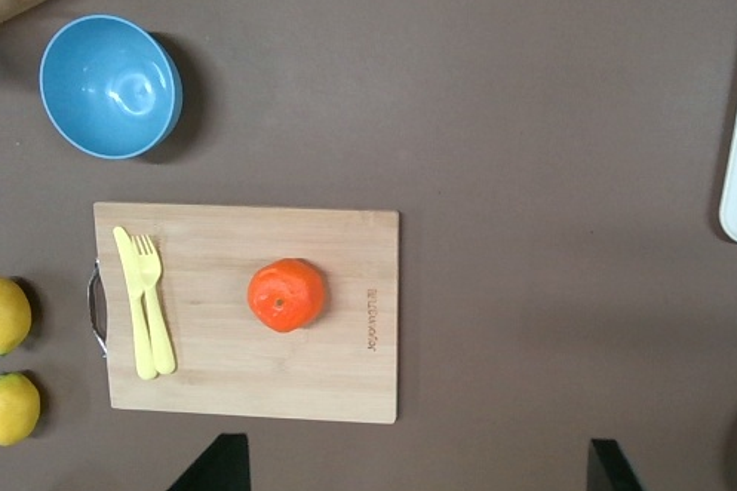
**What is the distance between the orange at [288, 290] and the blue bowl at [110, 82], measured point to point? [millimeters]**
283

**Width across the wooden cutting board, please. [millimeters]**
324

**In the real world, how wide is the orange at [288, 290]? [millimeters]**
75

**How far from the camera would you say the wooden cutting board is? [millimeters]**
637

